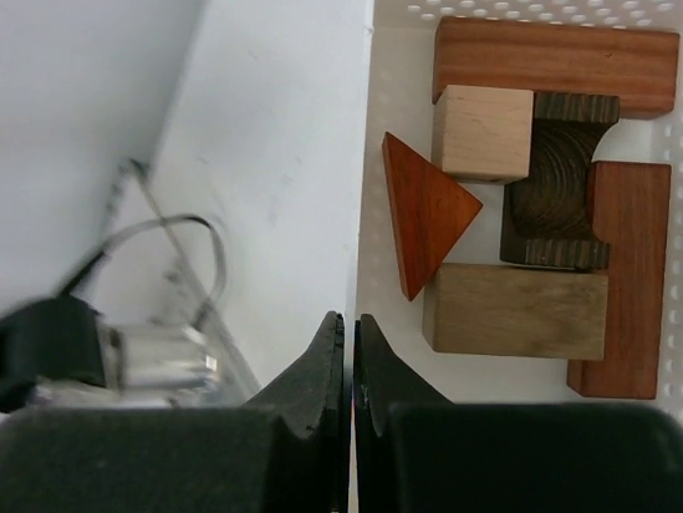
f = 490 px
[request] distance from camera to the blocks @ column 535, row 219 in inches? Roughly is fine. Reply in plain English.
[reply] It's roughly 7 in from the lens.
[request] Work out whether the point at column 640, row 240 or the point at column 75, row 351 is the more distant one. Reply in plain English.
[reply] That would be the point at column 75, row 351.
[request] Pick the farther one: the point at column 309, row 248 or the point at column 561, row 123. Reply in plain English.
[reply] The point at column 309, row 248 is the farther one.
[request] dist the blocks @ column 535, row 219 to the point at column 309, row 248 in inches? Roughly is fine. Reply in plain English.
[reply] I'd say 8 in.
